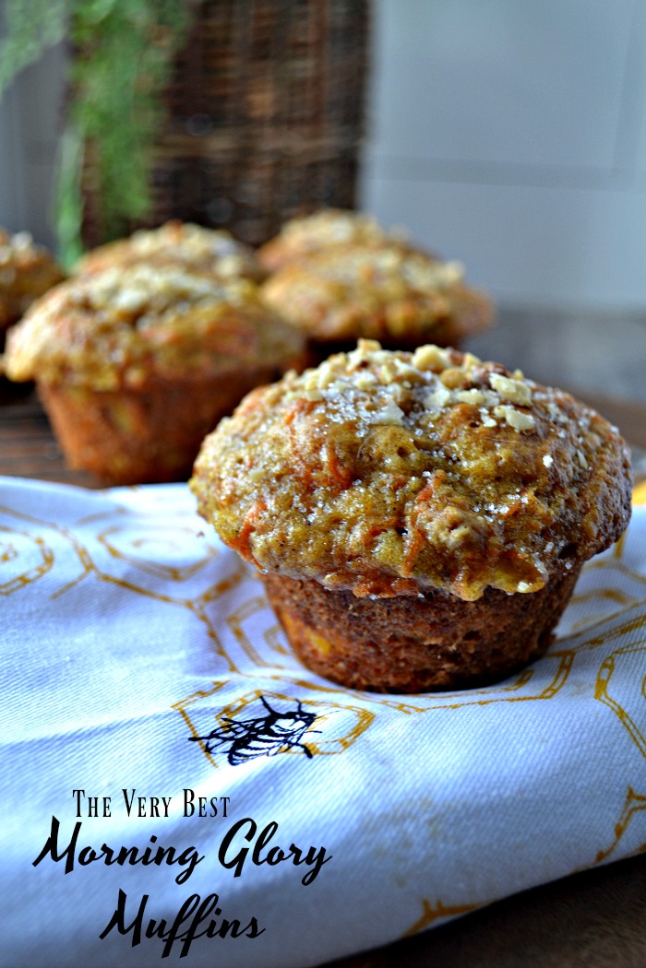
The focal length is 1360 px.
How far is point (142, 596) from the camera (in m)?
0.291
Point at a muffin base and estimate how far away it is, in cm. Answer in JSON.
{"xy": [415, 635], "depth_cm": 26.3}
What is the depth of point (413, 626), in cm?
26.2
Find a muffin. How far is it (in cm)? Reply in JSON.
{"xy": [415, 511], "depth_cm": 24.8}
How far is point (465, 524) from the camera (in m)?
0.244
